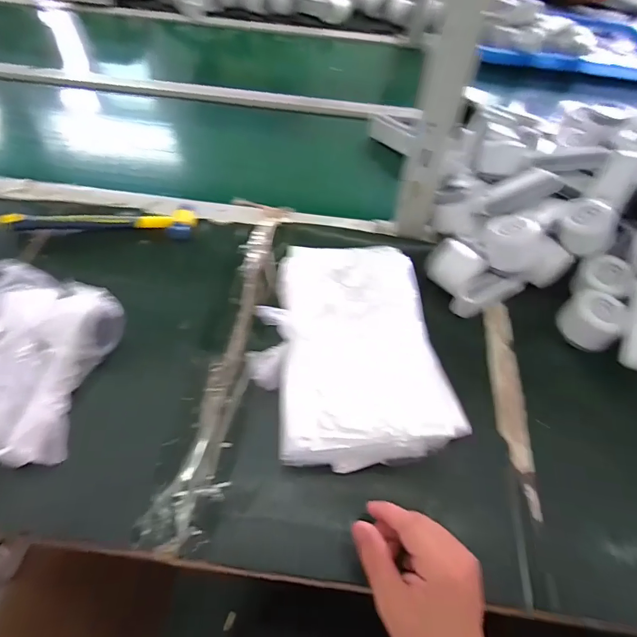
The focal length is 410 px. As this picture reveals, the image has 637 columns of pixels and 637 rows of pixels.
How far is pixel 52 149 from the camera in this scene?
170.6 cm

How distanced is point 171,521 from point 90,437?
195 mm

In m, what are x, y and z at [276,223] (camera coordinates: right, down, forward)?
(-0.060, -0.141, 0.592)

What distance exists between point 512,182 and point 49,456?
0.621 meters

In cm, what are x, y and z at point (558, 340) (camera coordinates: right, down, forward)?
(29.0, 2.4, 48.9)

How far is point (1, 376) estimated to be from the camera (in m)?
0.402

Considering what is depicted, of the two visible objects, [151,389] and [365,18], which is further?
[365,18]

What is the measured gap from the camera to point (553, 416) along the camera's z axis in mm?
481

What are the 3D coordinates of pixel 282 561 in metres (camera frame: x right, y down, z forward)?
(-0.031, 0.211, 0.384)

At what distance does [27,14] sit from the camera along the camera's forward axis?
1393mm

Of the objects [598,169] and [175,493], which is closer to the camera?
[175,493]

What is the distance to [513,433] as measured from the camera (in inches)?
17.27

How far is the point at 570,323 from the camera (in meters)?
0.483

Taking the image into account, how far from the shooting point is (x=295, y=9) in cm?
100.3

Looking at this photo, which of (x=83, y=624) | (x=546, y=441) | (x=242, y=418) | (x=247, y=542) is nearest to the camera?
(x=247, y=542)

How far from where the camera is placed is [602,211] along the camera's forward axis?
1.585 ft

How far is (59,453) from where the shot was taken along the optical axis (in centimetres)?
41.8

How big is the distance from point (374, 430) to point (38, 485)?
38.6 cm

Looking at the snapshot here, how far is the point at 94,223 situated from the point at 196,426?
1.095 ft

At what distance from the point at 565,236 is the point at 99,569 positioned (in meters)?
0.803

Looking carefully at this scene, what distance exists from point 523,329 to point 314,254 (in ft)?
0.953

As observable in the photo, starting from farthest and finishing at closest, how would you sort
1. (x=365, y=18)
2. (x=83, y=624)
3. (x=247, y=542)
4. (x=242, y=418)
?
(x=365, y=18) > (x=83, y=624) > (x=242, y=418) > (x=247, y=542)

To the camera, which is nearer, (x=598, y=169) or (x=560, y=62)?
(x=598, y=169)
